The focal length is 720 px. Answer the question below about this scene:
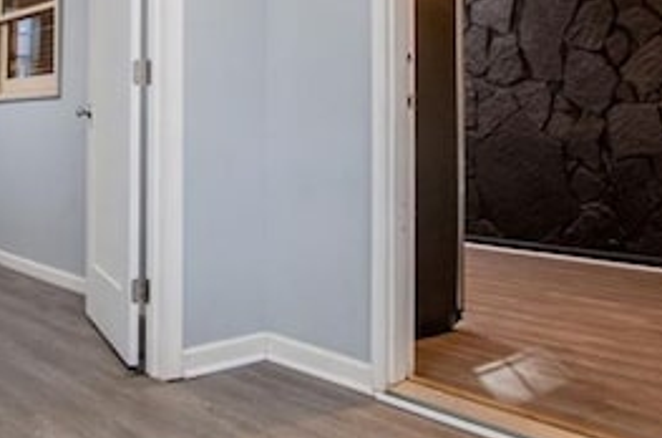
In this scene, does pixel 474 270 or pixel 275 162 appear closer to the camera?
pixel 275 162

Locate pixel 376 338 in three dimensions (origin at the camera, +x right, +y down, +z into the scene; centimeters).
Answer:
(12, 37, 251)

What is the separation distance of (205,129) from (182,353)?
2.55ft

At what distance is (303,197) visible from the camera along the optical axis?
269cm

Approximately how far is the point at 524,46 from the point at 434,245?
103 inches

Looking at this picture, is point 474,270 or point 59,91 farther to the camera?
point 474,270

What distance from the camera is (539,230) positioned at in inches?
214

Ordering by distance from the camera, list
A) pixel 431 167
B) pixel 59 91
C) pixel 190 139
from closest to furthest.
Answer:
pixel 190 139 → pixel 431 167 → pixel 59 91

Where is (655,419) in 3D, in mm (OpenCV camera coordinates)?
(891, 546, 2445)

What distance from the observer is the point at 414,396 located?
245 cm

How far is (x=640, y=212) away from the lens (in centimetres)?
503

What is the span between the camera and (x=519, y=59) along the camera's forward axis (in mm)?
5384

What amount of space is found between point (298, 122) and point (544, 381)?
3.92 ft

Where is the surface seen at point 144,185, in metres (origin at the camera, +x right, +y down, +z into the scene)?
(-0.66, -0.12, 2.49)

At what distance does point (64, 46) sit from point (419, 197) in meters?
2.10

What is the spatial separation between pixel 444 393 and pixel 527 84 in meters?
3.39

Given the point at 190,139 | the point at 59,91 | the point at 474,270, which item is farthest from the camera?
the point at 474,270

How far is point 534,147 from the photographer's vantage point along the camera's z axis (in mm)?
5382

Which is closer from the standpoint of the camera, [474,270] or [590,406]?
[590,406]

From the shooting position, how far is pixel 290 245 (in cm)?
273

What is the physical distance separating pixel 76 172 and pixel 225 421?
205 cm

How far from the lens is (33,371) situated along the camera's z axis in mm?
2460

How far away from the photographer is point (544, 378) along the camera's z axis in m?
2.77
